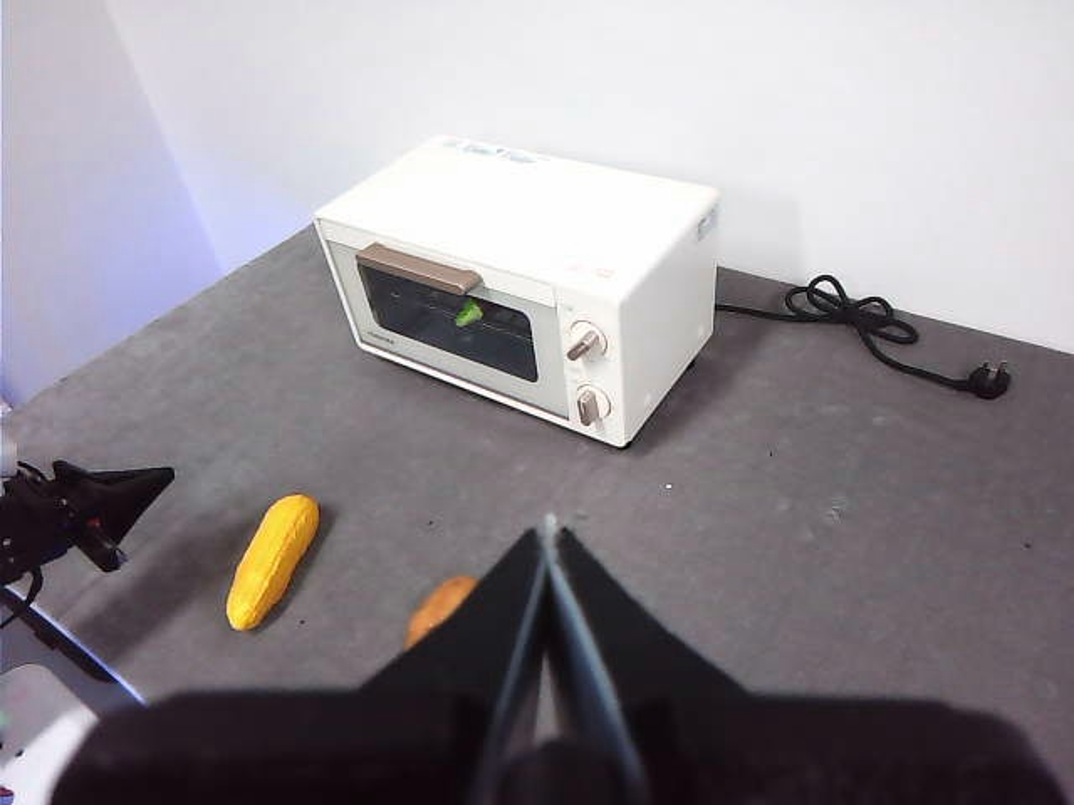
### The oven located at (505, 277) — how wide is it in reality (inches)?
about 10.3 in

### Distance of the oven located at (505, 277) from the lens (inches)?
about 26.3 in

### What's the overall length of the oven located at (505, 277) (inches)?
about 16.7 in

